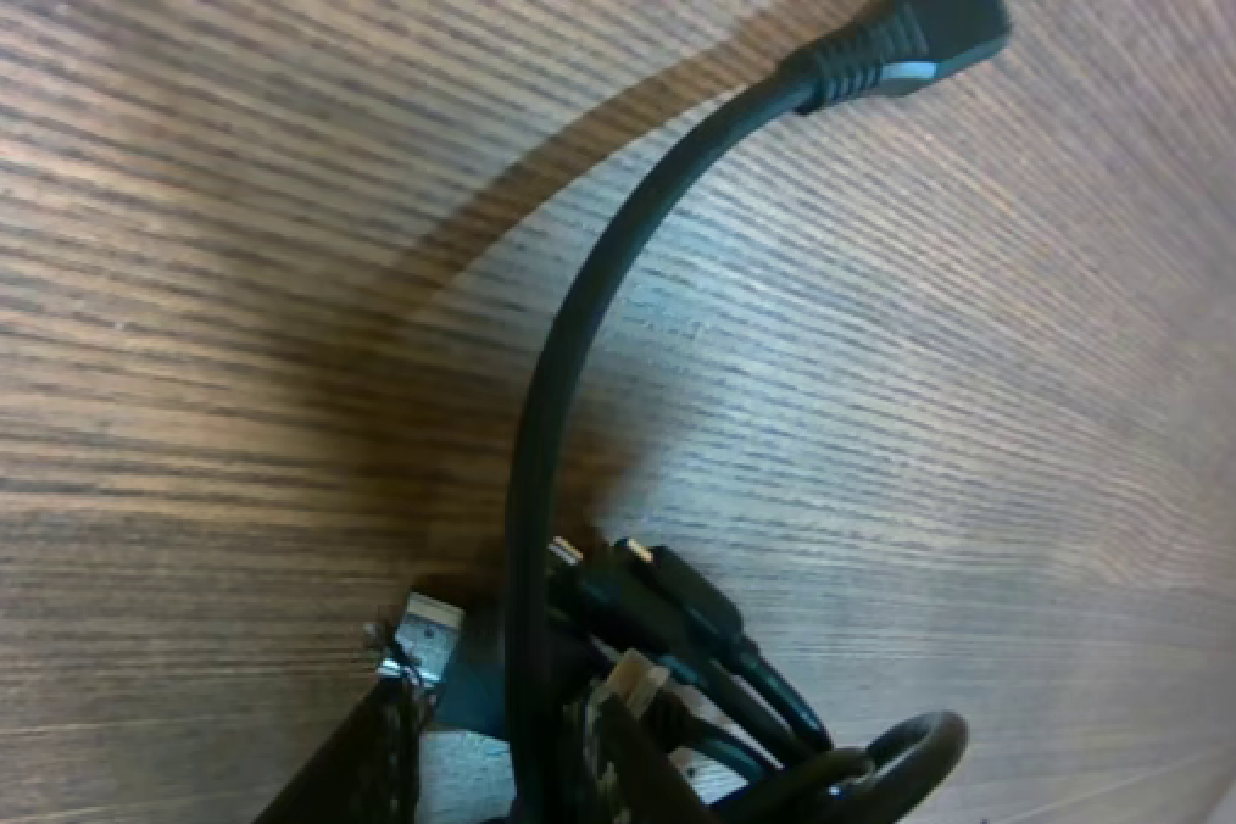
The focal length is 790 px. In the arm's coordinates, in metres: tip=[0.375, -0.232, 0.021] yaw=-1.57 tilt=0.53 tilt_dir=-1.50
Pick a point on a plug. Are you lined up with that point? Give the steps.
Plug: at (912, 40)
Going straight down, the gripper lands at: (498, 721)
Gap right in the image ≈ 0.088 m
Gap up in the image ≈ 0.078 m
Image right, in the arm's axes = (cos(yaw), sin(yaw)) = (cos(-1.57), sin(-1.57)) = (0.001, -1.000)
Image up, in the arm's axes = (-sin(yaw), cos(yaw)) = (1.000, 0.001)
Move = gap right × image right + gap up × image up = 0.088 × (0.001, -1.000) + 0.078 × (1.000, 0.001) = (0.078, -0.088) m
New position = tip + move = (0.375, -0.232) + (0.078, -0.088) = (0.453, -0.320) m
Distance to move = √(0.078² + (-0.088)²) = 0.118 m
Lined up (within 0.02 m)? 0.118 ≥ 0.02, so no
